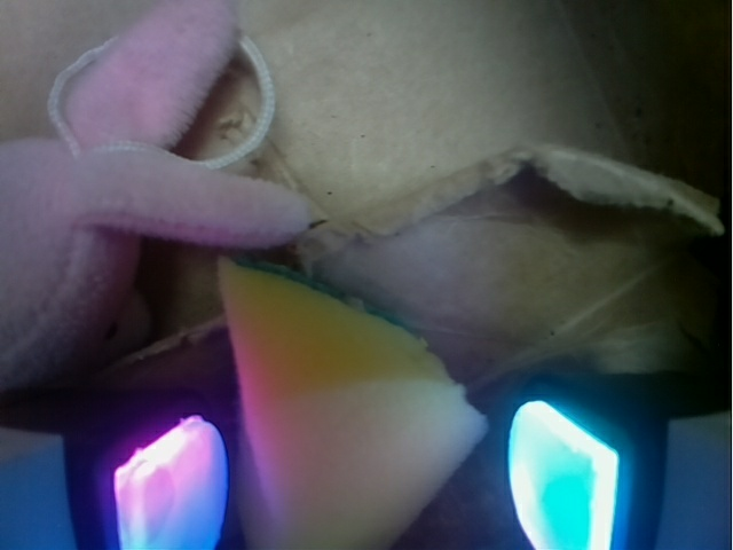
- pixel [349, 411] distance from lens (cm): 5
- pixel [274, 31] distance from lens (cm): 6
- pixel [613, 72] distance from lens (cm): 7
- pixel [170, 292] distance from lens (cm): 7
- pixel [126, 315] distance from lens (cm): 6
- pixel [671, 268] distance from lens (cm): 8
